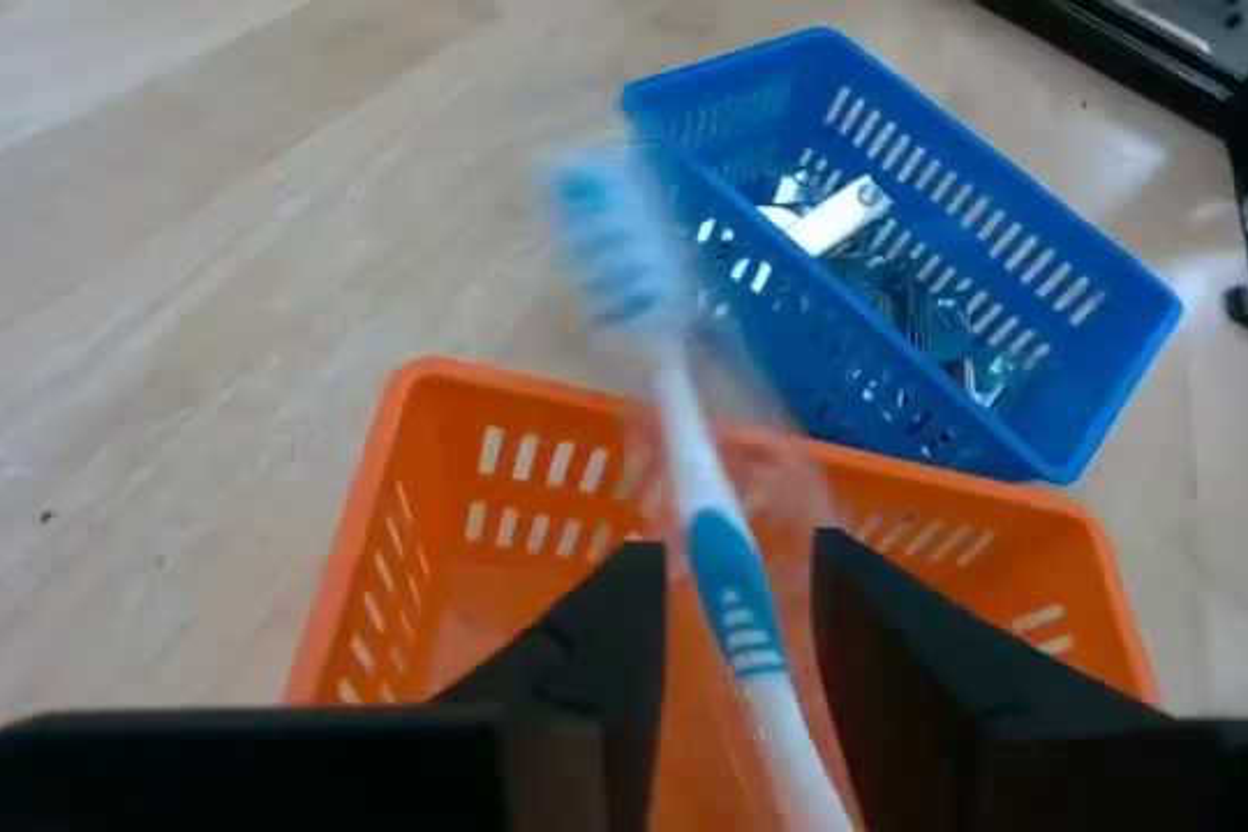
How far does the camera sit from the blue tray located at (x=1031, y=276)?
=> 25.5 cm, roughly.
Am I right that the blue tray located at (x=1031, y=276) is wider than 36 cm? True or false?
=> False.
